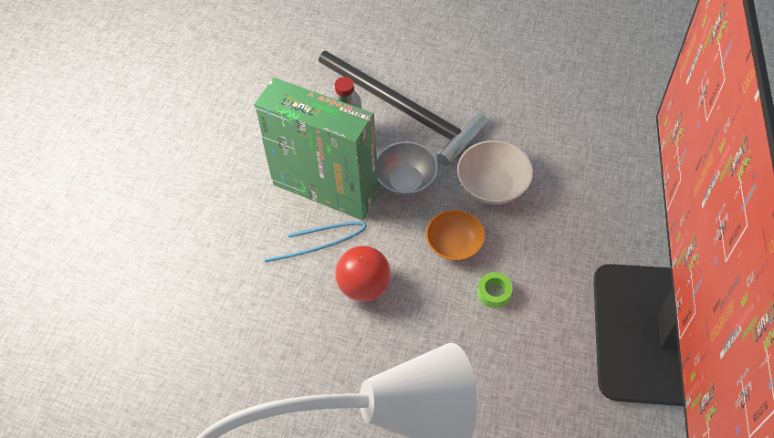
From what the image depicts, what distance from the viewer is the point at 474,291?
1342 mm

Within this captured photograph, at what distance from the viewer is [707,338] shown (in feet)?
3.337

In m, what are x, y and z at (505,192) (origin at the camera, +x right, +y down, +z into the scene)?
(0.192, -0.042, 1.434)

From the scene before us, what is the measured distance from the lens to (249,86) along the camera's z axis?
157.8cm

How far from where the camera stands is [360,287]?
4.208 feet

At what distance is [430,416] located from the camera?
2.702ft

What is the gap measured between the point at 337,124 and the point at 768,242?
62.3 cm

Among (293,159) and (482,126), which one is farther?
(482,126)

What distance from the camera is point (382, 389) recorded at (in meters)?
0.827

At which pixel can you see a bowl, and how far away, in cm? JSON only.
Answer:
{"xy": [454, 234], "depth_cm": 139.3}

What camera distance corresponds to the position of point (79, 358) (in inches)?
51.15

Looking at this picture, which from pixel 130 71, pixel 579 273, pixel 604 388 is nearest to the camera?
pixel 604 388

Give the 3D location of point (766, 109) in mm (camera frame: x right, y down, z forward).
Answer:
(376, -109, 874)

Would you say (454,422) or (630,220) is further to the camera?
(630,220)

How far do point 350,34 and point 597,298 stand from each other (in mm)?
682

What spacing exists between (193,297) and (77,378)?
0.201m

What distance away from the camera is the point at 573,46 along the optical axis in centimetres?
161.0

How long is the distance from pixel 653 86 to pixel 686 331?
592 mm
